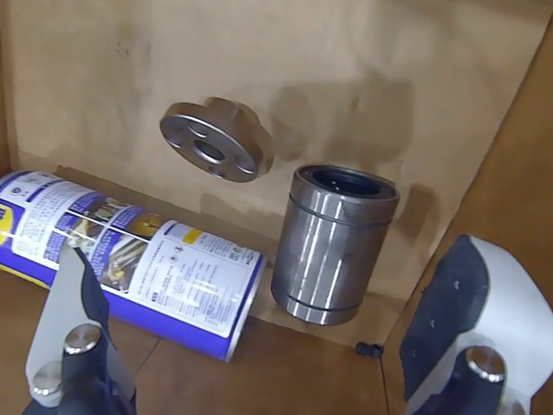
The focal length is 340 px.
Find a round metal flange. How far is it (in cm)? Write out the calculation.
Location: (214, 140)
Endpoints: (163, 115), (273, 156)
Apparent size = √((273 − 163)² + (156 − 115)²) = 117 px
Physical size ≈ 5.9 cm
Distance from the camera = focal length × physical size ÷ apparent size = 340 × 5.9 ÷ 117 = 17.1 cm
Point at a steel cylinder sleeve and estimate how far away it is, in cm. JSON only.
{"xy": [330, 243], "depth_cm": 15.7}
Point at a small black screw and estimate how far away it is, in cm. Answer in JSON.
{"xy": [366, 351], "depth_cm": 23.5}
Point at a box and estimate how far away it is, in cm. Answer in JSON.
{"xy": [279, 33], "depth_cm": 16.8}
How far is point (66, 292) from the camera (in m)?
0.098
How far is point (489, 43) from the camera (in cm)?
15.0
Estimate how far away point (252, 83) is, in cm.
18.0
